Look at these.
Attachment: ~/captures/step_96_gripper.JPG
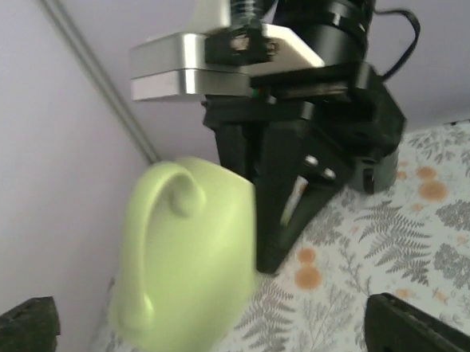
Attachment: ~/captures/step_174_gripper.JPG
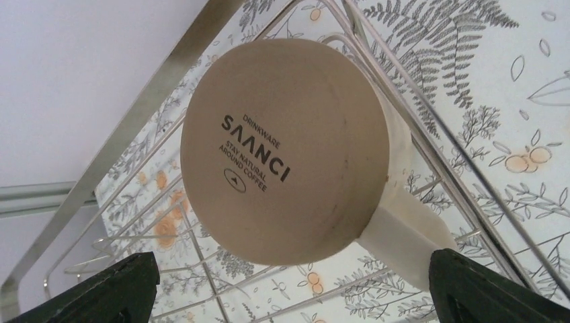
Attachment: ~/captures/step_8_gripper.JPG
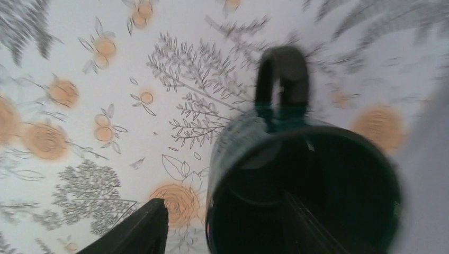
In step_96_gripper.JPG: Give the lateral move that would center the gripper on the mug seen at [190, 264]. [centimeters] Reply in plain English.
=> My estimate is 0.9 cm to the left.
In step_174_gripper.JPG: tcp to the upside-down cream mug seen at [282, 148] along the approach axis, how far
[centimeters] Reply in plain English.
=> 2.4 cm in the pointing direction.
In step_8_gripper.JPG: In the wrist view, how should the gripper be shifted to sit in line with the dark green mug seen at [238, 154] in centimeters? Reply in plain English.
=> 0.3 cm to the right and 2.3 cm up should do it.
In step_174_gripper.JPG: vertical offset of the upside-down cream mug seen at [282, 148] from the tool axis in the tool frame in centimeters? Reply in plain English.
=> Just 3.2 cm up.
